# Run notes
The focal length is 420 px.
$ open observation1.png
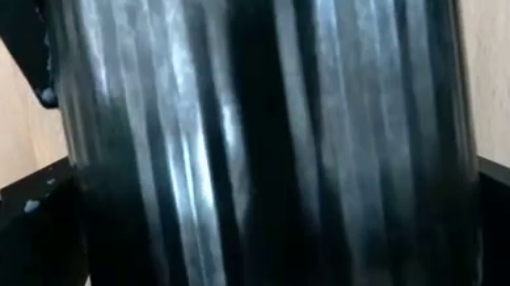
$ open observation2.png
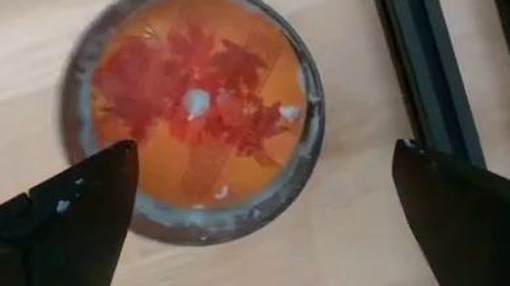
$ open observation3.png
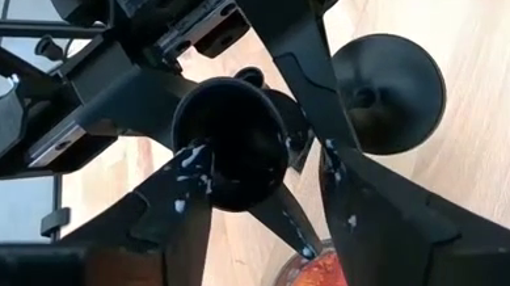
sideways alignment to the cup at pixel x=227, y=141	left by 9 mm
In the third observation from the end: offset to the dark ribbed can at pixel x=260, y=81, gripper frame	left by 5 mm, then up by 35 mm, then back by 38 mm
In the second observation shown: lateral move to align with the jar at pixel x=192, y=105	left by 20 mm
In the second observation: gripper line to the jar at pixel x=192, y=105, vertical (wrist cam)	up by 5 mm
